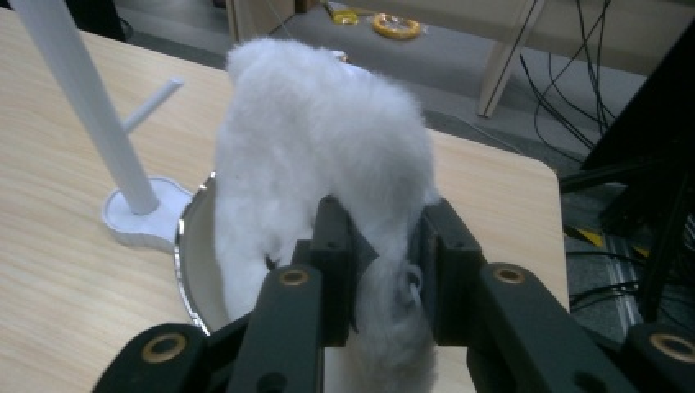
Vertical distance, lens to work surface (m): 0.233
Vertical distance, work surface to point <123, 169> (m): 0.060
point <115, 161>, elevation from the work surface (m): 0.067
